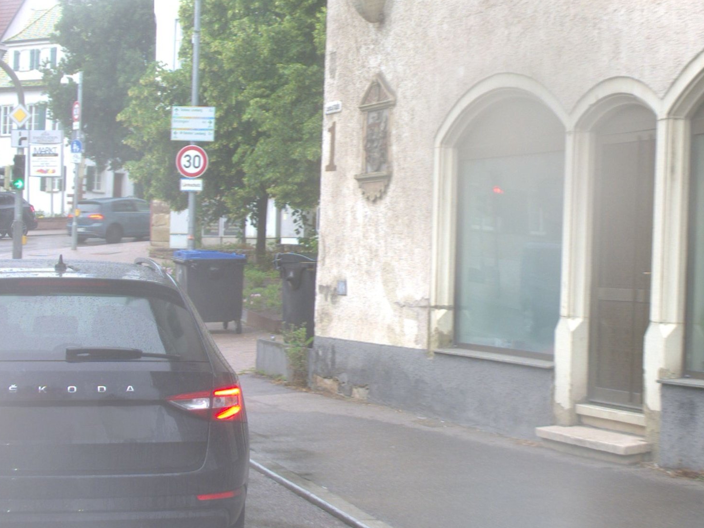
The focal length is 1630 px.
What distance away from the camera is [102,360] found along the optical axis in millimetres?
6672

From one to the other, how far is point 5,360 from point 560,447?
6.25 meters

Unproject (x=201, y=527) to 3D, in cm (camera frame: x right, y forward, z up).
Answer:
(-61, 668, -107)

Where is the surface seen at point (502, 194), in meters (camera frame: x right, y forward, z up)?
(1.33, 14.49, 0.61)

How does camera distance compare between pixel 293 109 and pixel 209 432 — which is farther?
pixel 293 109

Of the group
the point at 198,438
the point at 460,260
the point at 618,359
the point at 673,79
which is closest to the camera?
the point at 198,438

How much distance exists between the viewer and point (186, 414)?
21.8 ft

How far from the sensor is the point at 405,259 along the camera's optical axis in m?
15.2

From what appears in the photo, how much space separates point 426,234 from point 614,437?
3.67 m

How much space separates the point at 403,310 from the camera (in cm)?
1528

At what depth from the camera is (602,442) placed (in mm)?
11508

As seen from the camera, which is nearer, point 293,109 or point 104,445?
point 104,445

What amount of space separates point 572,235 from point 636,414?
1474 millimetres

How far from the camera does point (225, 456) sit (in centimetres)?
680

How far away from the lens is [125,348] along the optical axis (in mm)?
6697

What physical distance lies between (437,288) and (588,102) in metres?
3.00

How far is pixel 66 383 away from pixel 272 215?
3019 cm

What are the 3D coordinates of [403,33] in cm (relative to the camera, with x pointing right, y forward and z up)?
(48, 1545, 216)

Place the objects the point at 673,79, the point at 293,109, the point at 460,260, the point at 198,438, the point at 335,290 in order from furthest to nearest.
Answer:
the point at 293,109
the point at 335,290
the point at 460,260
the point at 673,79
the point at 198,438

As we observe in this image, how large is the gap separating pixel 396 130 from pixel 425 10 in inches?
47.9

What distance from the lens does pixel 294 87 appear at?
2693 centimetres

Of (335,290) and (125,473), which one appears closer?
(125,473)

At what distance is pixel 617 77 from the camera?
11.8 meters
